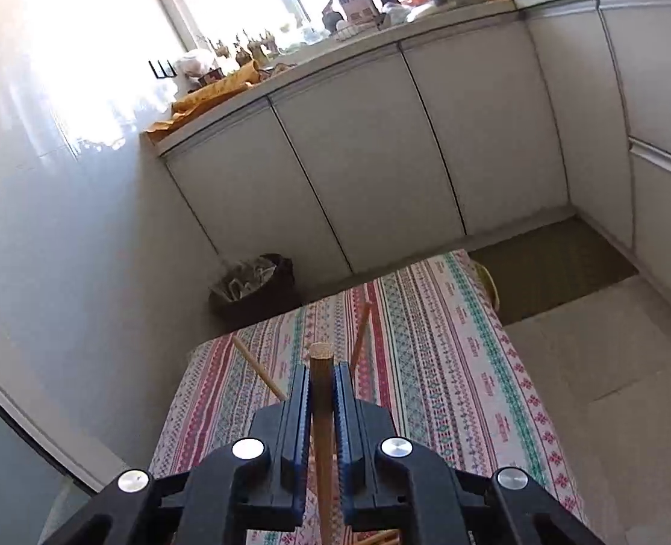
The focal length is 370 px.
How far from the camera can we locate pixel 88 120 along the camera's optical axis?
77.3 cm

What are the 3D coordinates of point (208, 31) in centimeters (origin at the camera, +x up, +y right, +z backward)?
(114.9, -58.5, -141.4)

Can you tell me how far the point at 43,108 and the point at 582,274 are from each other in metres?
1.497

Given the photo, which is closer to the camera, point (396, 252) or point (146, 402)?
point (146, 402)

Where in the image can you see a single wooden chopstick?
[321, 430]

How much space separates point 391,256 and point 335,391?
114.4 cm

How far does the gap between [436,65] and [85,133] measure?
970 mm

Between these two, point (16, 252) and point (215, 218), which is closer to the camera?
point (16, 252)

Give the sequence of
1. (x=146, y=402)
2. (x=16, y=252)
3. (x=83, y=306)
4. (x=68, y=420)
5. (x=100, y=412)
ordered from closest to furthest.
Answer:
(x=68, y=420), (x=16, y=252), (x=100, y=412), (x=83, y=306), (x=146, y=402)

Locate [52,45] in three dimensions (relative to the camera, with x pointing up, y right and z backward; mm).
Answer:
(639, -765, -648)

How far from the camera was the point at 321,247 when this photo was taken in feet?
4.010

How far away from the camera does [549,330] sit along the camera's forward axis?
0.822 m

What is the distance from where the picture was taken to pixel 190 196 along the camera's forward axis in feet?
3.753

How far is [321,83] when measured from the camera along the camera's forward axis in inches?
37.60

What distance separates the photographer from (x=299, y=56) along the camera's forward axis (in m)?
1.385

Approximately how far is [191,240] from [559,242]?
120.0cm

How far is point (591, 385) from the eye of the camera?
639 millimetres

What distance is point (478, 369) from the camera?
459mm
